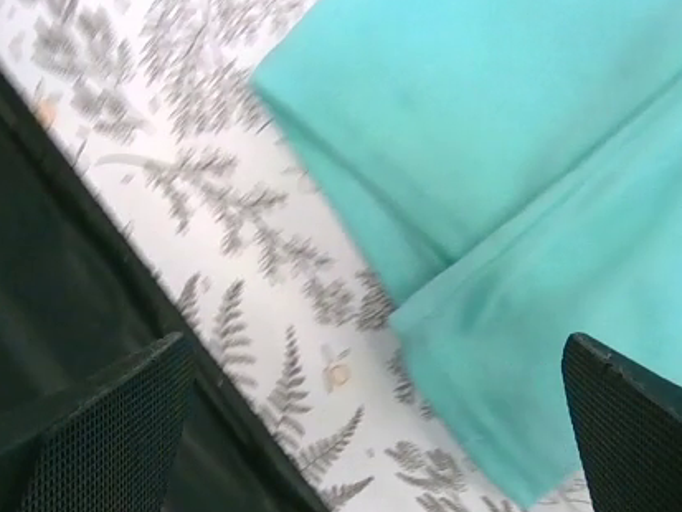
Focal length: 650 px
Input: Is the surface at (x=161, y=350) nearer the camera than the surface at (x=583, y=265), or is it the reverse?
Output: surface at (x=161, y=350)
Input: What's the camera depth reading for the surface at (x=441, y=499)? (Unit: cm) Leave out the unit.
Output: 25.0
Input: Report the depth value at the surface at (x=679, y=319). (Unit: cm) Leave out the unit.
Output: 22.6
Input: Estimate depth: the surface at (x=345, y=372). (Unit: cm) Leave out the unit.
Output: 26.0
Input: What depth does the camera see the surface at (x=545, y=507) at? (Unit: cm) Leave out the unit.
Output: 23.9
Input: How far back from the lens is the surface at (x=350, y=17)? (Unit: cm) Leave out the unit.
Output: 25.7
